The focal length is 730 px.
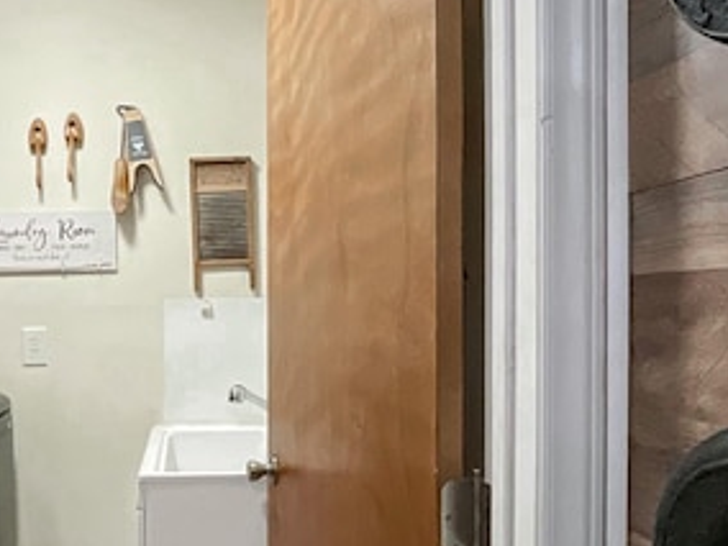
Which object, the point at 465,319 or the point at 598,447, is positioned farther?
the point at 465,319

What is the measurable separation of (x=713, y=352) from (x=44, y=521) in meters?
2.31

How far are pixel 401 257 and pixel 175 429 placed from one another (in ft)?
5.39

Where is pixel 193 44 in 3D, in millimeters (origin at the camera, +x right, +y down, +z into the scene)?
(-620, -807, 2584)

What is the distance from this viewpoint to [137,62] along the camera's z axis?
253 centimetres

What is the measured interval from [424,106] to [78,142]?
1.85m

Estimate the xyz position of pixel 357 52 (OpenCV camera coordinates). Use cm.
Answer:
(-2, -34, 118)

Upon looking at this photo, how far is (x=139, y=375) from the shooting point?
2473mm

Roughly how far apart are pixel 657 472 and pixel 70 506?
7.15 ft

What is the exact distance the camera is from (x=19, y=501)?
2313 millimetres

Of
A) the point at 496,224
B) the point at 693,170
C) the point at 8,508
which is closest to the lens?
the point at 693,170

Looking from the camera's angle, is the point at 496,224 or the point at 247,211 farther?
the point at 247,211

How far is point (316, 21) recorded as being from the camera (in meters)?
1.38

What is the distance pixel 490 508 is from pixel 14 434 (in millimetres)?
2004

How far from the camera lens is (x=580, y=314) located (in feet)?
2.56

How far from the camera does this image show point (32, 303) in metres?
2.39

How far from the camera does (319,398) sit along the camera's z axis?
4.36ft

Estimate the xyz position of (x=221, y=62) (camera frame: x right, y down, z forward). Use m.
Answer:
(-0.52, -0.74, 2.61)

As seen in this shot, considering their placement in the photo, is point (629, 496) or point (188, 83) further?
point (188, 83)

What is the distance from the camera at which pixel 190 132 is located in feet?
8.41

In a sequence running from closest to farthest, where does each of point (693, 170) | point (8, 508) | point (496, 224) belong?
point (693, 170) → point (496, 224) → point (8, 508)

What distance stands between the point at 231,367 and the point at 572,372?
191 cm

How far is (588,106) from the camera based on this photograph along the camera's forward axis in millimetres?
792
